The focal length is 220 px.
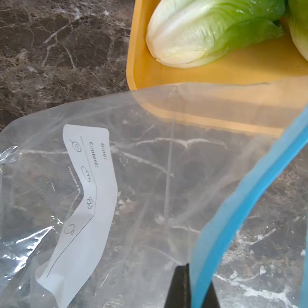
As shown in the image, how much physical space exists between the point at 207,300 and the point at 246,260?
0.838 feet

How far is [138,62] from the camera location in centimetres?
27.7

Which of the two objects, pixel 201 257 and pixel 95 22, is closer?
pixel 201 257

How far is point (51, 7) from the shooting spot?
1.188 feet

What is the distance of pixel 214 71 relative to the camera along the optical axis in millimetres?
322

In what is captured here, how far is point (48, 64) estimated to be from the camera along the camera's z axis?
13.72 inches

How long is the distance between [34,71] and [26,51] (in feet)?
0.104

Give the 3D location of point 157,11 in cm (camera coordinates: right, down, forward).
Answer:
(0.6, -16.1, 27.1)

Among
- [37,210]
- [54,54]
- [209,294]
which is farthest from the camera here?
[54,54]

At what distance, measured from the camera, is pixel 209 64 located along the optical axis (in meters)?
0.324

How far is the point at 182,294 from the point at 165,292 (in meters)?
0.237

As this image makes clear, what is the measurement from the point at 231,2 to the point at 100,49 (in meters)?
0.196

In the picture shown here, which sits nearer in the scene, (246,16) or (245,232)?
(246,16)

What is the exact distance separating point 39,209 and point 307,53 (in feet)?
1.365

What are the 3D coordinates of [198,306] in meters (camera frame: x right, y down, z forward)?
(0.014, 0.045, 0.070)

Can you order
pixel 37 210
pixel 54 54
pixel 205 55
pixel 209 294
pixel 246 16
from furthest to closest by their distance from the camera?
pixel 54 54, pixel 37 210, pixel 205 55, pixel 246 16, pixel 209 294

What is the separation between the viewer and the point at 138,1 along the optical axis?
0.890 feet

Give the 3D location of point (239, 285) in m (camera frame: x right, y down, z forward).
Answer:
(0.114, 0.161, 0.282)

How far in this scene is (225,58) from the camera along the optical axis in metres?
0.323

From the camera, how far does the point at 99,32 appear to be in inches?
13.79

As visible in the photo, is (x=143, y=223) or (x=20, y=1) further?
(x=20, y=1)

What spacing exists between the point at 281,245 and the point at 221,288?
9.8cm

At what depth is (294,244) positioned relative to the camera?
28.3 centimetres
